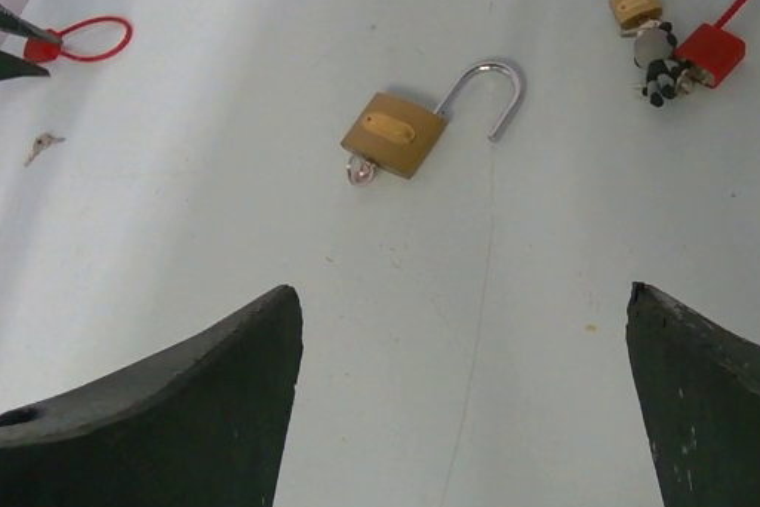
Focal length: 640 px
Could you estimate how far the brass padlock @ (397,131) is from the fingertips of the gripper?
Answer:
12.8 inches
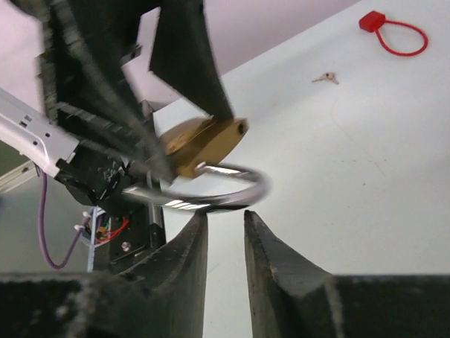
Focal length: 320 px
Could you estimate how far the brass padlock @ (201,141) is from the fingertips of the gripper?
Answer:
2.8 inches
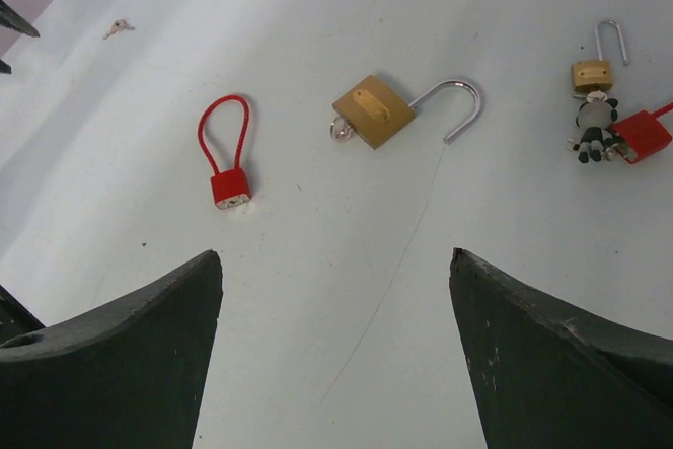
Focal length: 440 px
Could you estimate how far the red plastic lock block @ (642,132) is from the fingertips of the gripper?
Answer:
12.4 inches
